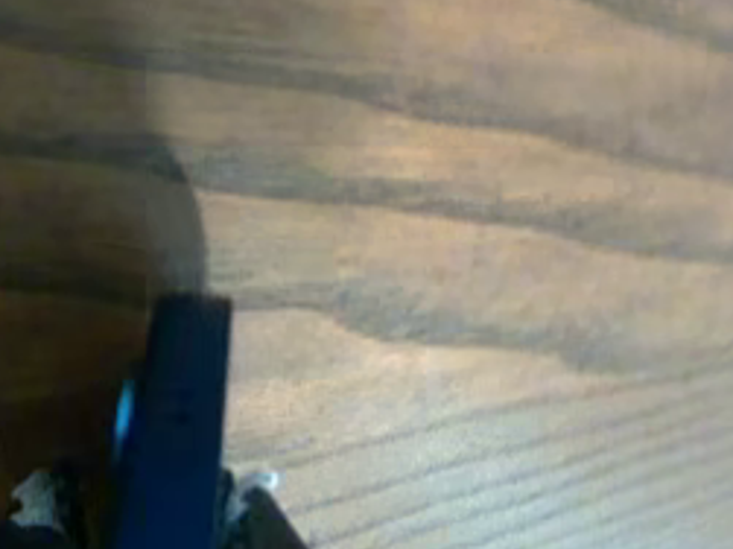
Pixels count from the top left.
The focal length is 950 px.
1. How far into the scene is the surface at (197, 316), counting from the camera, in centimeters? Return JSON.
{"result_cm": 9.3}
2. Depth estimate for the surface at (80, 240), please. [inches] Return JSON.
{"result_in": 3.5}
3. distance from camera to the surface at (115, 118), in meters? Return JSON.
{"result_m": 0.085}
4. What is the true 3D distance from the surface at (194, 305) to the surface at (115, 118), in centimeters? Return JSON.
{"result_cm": 2.2}
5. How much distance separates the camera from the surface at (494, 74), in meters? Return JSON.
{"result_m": 0.119}
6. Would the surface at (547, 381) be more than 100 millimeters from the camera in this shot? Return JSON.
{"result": true}
